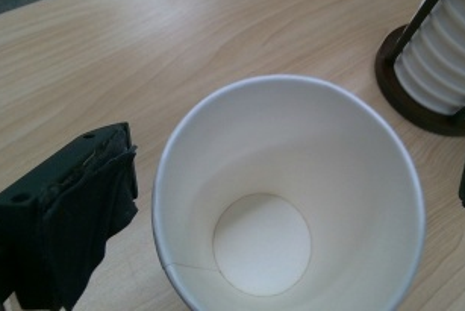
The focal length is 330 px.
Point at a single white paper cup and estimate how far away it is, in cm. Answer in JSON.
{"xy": [287, 198], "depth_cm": 20.6}
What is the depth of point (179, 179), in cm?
12.2
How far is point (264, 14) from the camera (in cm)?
29.3
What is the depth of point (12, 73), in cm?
24.1
